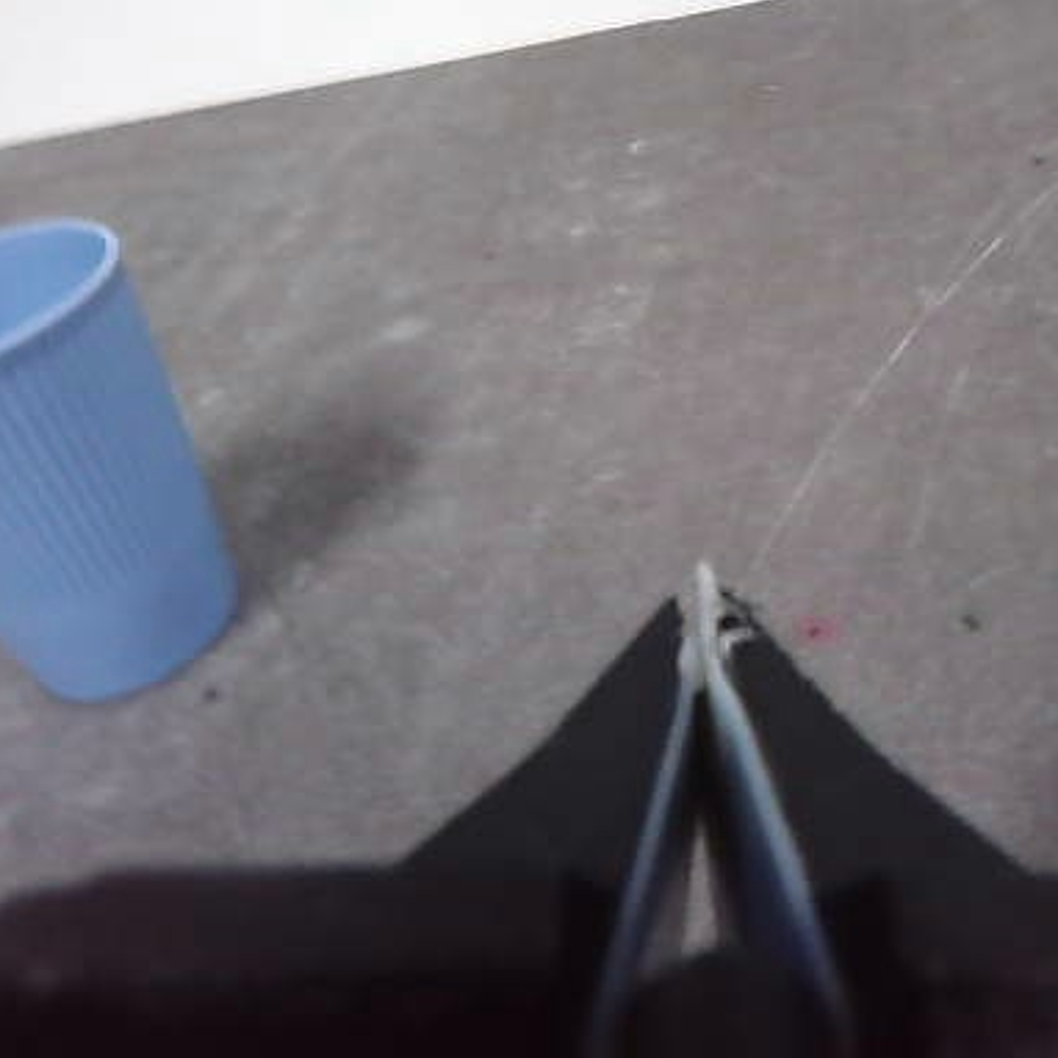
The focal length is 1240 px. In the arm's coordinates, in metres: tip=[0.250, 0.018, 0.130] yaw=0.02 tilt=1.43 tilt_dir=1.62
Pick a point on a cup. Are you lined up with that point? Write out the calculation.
Cup: pixel (23, 458)
Spot straight below the gripper: below the picture
Offset right in the picture ~ -0.161 m
Offset up in the picture ~ 0.134 m
Picture right, in the arm's axes = (cos(yaw), sin(yaw)) = (cos(0.02), sin(0.02)) = (1.000, 0.020)
Picture up, in the arm's axes = (-sin(yaw), cos(yaw)) = (-0.020, 1.000)
Move = offset right * picture right + offset up * picture up = -0.161 * (1.000, 0.020) + 0.134 * (-0.020, 1.000) = (-0.164, 0.131) m
New position = tip + move = (0.250, 0.018) + (-0.164, 0.131) = (0.086, 0.149) m
Distance to move = sqrt((-0.164)**2 + 0.131**2) = 0.210 m
Lined up (within 0.02 m)? 0.210 >= 0.02, so no
